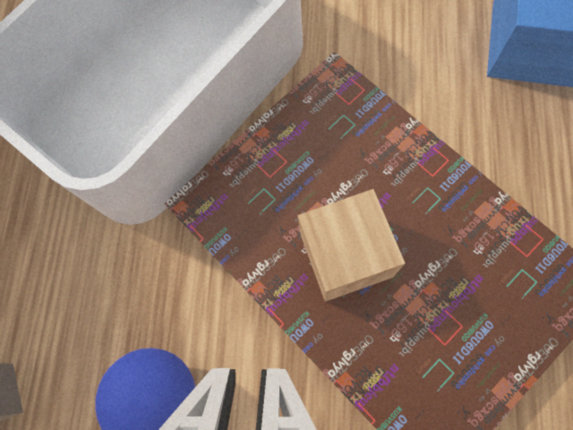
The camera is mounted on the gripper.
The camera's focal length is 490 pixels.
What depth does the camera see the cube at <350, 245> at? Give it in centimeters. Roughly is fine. approximately 19 centimeters
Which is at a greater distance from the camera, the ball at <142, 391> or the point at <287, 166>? the point at <287, 166>
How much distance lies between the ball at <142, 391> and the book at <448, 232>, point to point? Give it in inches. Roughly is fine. approximately 6 inches
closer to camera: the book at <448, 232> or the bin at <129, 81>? the book
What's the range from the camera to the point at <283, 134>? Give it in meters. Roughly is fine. approximately 0.24 meters
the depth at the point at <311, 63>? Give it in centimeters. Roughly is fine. approximately 27 centimeters
